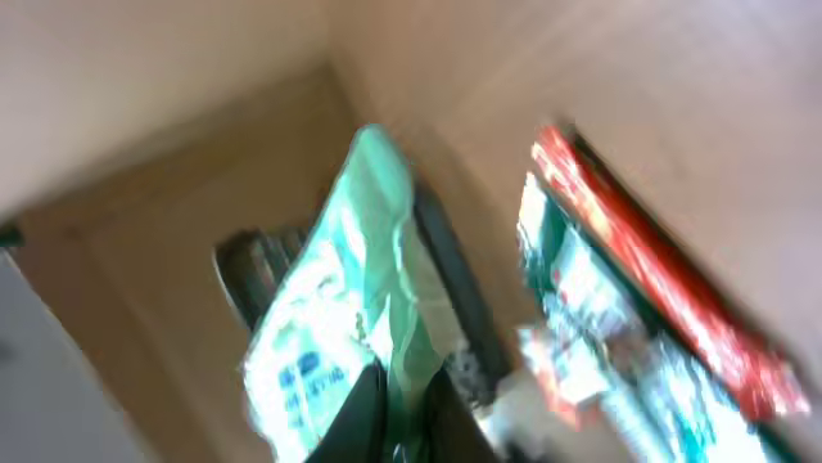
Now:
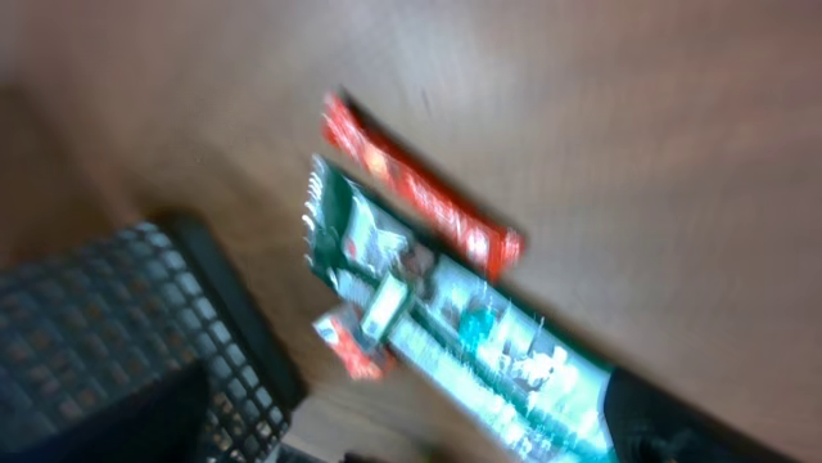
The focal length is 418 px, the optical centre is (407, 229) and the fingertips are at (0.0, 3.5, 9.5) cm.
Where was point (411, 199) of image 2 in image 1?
[632, 265]
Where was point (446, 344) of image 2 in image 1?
[661, 434]
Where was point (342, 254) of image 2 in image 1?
[550, 279]
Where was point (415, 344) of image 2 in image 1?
[626, 417]
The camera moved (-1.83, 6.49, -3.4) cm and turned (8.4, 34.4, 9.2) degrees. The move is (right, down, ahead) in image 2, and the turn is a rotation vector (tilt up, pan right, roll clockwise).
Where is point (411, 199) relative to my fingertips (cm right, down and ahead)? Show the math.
Same point in image 1: (632, 265)
Lens distortion: small
Without the rotation = (632, 265) rotated by (-8.4, -34.4, -9.2) degrees = (372, 308)
Shift in y = 308 − 199 = 109 px
Pixels from centre = 308 − 229 = 79 px
Depth = (focal length × move down − pixels from centre × move ahead) / shift = (418 × 6.49 − 79 × (-3.4)) / 109 = (2712.82 − (-268.6)) / 109 = 2981.42 / 109 = 27.4 cm
Right of the camera = (x − centre x) × depth / focal length = (411 − 407) × 27.4 / 418 = 0.3 cm
Down from the camera = (y − centre y) × depth / focal length = (199 − 229) × 27.4 / 418 = -2.0 cm
From the fingertips = (right, down, depth) − fingertips = (0.3, -2.0, 27.4) − (0.0, 3.5, 9.5) = (0.3, -5.5, 17.9) cm
If I closed now, would that point be between the fingertips? no
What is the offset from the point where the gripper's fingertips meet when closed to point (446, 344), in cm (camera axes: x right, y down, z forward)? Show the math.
Same point in image 1: (661, 434)
Lens distortion: small
Without the rotation = (661, 434) rotated by (-8.4, -34.4, -9.2) degrees = (422, 452)
Shift in y = 452 − 344 = 108 px
Pixels from centre = 452 − 229 = 223 px
Depth = (focal length × move down − pixels from centre × move ahead) / shift = (418 × 6.49 − 223 × (-3.4)) / 108 = (2712.82 − (-758.2)) / 108 = 3471.02 / 108 = 32.1 cm
Right of the camera = (x − centre x) × depth / focal length = (446 − 407) × 32.1 / 418 = 3.0 cm
Down from the camera = (y − centre y) × depth / focal length = (344 − 229) × 32.1 / 418 = 8.8 cm
From the fingertips = (right, down, depth) − fingertips = (3.0, 8.8, 32.1) − (0.0, 3.5, 9.5) = (3.0, 5.3, 22.6) cm
If I closed now, would that point be between the fingertips? no
